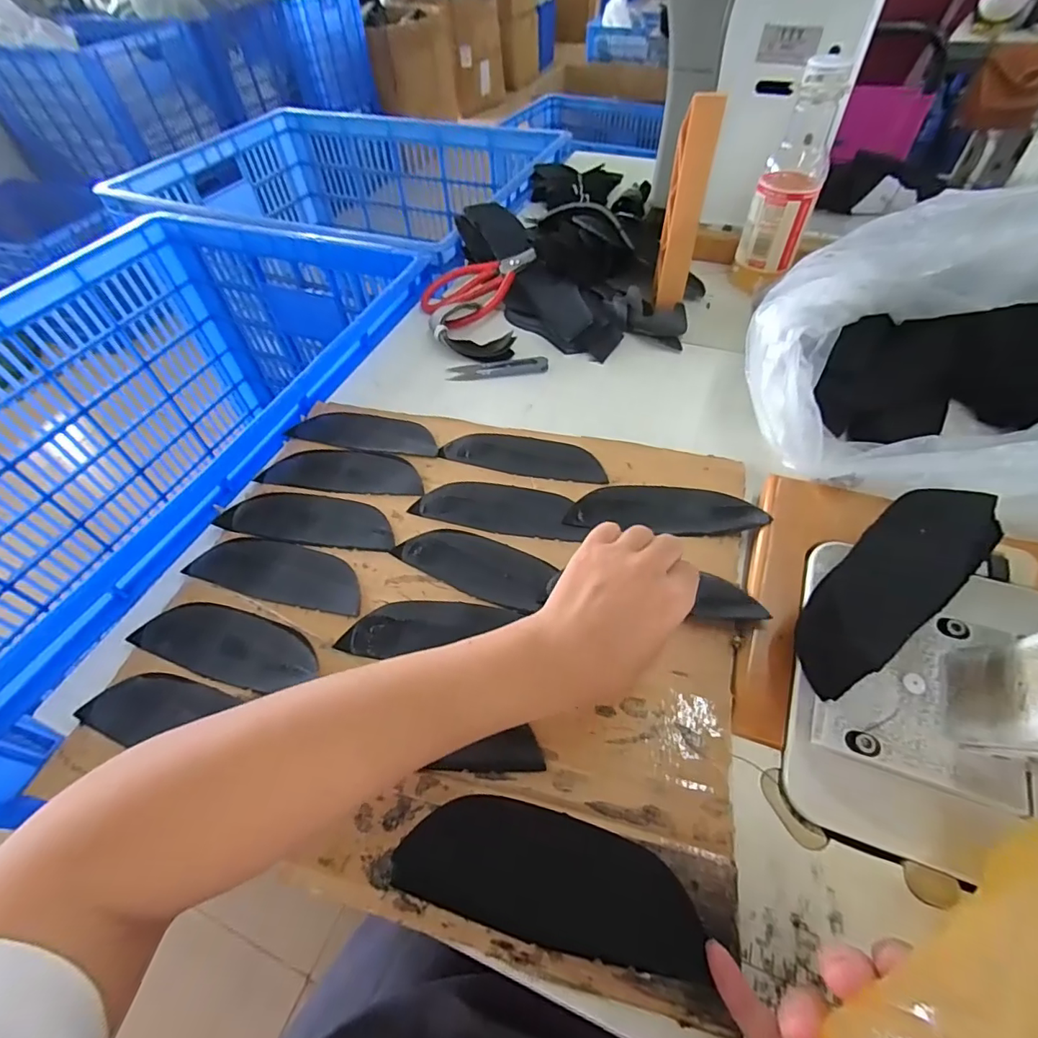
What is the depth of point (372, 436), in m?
0.470
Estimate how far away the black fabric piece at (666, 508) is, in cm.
39.3
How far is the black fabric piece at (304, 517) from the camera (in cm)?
40.9
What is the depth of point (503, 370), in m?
0.522
